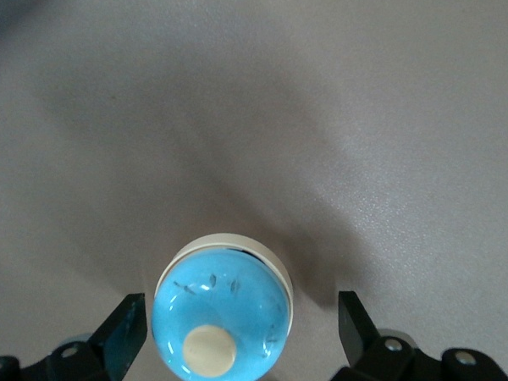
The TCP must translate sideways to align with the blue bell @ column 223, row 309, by 0.2 inches left.
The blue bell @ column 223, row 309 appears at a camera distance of 4.8 inches.
